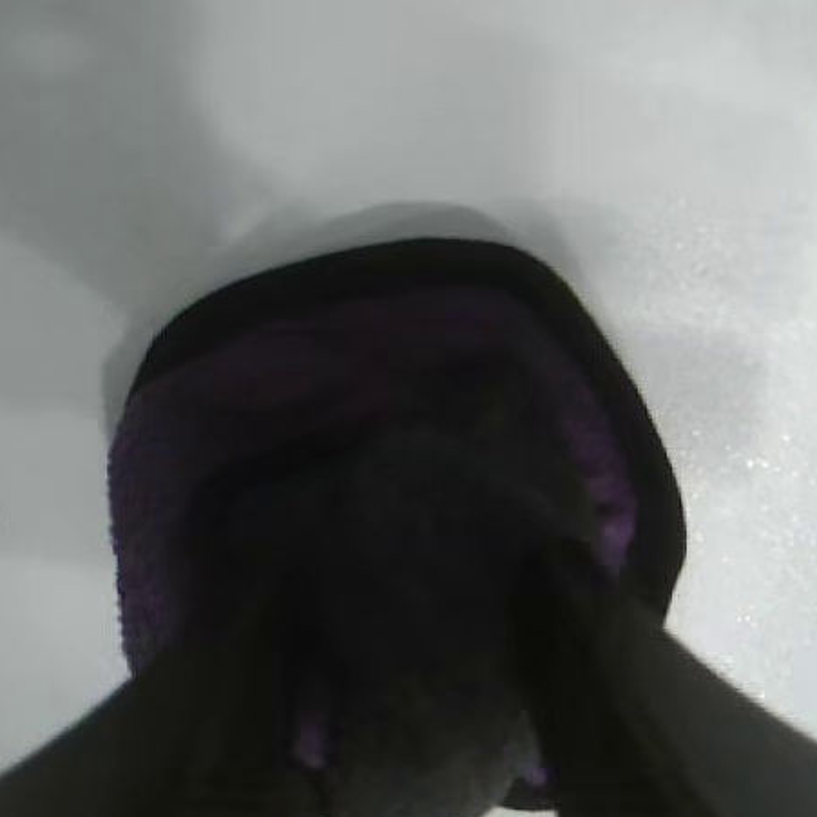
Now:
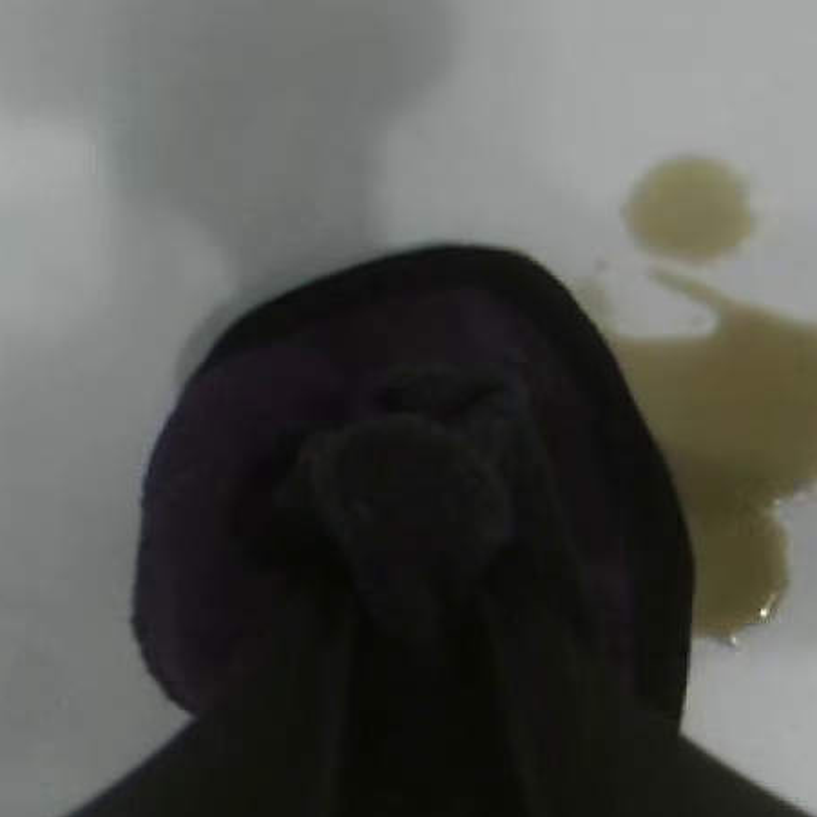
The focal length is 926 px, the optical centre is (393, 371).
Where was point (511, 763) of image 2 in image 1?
on the gripper
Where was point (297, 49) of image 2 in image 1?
out of view
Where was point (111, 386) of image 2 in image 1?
out of view
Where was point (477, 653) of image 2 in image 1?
on the gripper
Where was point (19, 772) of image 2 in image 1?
out of view
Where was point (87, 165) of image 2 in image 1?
out of view
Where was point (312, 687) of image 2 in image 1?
on the gripper
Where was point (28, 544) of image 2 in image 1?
out of view
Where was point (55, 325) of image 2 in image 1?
out of view
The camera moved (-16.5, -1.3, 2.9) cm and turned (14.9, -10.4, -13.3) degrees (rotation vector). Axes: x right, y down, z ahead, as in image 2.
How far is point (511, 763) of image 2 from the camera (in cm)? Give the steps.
In image 1: it moves with the camera, so can't triangulate
Depth by eye ≈ 7.3 cm
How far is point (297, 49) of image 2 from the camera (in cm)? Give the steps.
In image 1: out of view, so can't triangulate
Depth by eye ≈ 17.9 cm
